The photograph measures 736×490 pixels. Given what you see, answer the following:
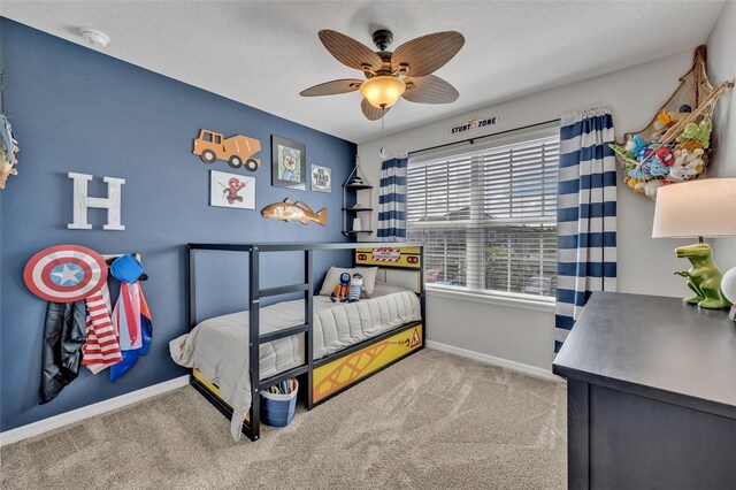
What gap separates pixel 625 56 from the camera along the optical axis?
6.64 feet

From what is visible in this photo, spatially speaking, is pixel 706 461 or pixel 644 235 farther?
pixel 644 235

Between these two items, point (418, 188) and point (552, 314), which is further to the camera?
point (418, 188)

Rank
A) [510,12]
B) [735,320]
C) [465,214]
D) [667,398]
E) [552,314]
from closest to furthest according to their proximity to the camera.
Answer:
[667,398], [735,320], [510,12], [552,314], [465,214]

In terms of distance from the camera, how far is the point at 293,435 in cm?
180

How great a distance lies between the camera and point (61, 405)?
1912 mm

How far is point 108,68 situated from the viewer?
205cm

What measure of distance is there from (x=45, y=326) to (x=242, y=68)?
6.71 feet

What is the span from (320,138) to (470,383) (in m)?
2.86

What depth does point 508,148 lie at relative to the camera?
275 centimetres

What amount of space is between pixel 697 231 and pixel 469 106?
81.8 inches

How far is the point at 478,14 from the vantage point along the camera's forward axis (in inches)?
65.1

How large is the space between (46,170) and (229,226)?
3.78 feet

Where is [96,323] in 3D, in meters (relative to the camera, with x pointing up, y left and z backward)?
(-0.50, 1.72, -1.95)

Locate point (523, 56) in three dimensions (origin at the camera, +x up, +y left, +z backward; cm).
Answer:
(124, -103, -203)

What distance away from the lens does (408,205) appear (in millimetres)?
3484

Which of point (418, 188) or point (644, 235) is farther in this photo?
point (418, 188)

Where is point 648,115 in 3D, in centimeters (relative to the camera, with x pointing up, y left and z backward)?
(87, -189, -208)

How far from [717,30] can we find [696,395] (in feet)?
7.54

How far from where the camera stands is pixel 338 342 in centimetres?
228

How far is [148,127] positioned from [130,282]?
1.12m

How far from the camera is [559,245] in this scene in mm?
2408

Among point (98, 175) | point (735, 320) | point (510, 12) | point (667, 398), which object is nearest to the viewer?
point (667, 398)
